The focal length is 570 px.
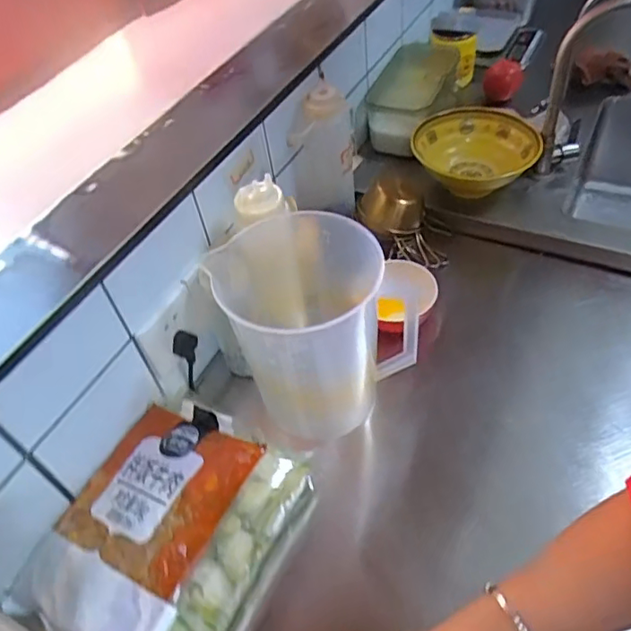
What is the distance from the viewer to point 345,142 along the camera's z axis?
2.578 feet

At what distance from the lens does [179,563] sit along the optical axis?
511mm

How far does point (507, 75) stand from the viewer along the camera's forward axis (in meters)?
1.014

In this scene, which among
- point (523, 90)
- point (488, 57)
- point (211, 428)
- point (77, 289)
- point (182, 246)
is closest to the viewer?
point (77, 289)

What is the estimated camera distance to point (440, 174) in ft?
2.828

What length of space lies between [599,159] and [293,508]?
0.896m

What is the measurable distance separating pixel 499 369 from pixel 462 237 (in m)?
0.233

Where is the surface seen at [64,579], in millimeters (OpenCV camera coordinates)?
(-233, 246, 530)

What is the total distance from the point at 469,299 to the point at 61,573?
57.5cm

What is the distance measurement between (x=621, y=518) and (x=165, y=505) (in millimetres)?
388

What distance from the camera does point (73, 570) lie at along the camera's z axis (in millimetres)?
530

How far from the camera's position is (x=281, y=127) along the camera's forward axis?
75.0 centimetres

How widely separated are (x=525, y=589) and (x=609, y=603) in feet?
0.178

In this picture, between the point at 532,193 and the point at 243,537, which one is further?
the point at 532,193

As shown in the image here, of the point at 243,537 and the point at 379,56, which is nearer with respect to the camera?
the point at 243,537

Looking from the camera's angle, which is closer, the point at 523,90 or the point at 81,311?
the point at 81,311

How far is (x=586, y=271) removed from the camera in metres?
0.795

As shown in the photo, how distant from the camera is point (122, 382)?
631 mm

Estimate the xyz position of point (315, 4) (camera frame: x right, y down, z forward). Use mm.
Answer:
(-1, -530, 968)

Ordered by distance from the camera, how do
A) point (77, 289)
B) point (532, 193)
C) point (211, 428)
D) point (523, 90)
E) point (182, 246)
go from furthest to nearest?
1. point (523, 90)
2. point (532, 193)
3. point (182, 246)
4. point (211, 428)
5. point (77, 289)

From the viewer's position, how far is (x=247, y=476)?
0.569 m

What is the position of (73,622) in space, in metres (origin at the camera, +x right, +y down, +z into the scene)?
(-0.213, 0.270, 0.500)

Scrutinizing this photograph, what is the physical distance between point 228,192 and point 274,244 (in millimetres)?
104
